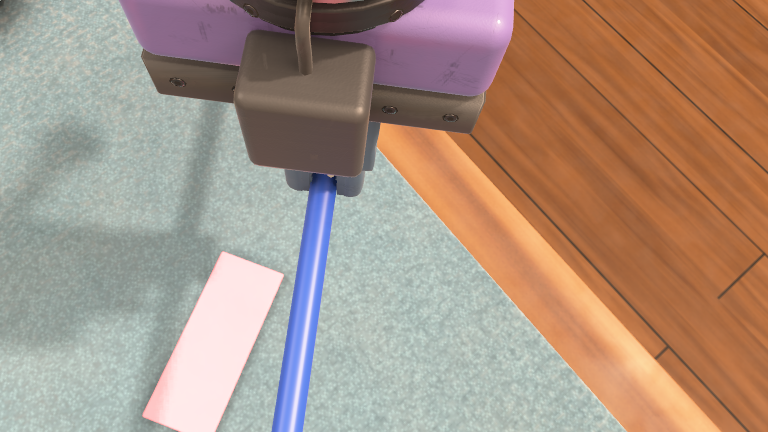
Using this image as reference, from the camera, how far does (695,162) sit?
1.261m

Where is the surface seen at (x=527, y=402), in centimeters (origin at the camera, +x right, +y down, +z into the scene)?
(8.1, 10.5, 35.7)

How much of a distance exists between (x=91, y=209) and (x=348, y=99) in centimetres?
28.8

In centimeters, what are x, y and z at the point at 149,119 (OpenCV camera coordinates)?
(-15.0, -6.2, 40.4)

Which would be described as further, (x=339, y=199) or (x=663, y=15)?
(x=663, y=15)

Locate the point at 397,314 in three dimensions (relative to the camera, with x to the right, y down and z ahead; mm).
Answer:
(8, 58, 370)

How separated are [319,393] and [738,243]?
1112 mm

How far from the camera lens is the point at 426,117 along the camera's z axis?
7.27 inches

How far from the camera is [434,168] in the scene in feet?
1.381

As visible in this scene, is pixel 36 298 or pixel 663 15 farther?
pixel 663 15

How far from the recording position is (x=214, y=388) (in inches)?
13.60

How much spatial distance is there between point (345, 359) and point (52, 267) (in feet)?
0.584

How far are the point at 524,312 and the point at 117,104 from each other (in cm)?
29.0

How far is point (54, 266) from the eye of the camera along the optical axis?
36.7cm

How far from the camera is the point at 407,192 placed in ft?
1.304

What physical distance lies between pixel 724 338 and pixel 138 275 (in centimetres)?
109.4

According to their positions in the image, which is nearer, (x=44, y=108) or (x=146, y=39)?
(x=146, y=39)

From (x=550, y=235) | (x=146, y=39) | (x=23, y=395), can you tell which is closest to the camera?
(x=146, y=39)

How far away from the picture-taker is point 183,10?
14.9 centimetres

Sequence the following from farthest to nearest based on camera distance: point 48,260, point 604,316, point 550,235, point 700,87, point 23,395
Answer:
point 700,87
point 550,235
point 604,316
point 48,260
point 23,395

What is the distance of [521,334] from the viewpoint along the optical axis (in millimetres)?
370

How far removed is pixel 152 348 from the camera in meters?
0.354

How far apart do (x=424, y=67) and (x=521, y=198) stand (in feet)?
3.539
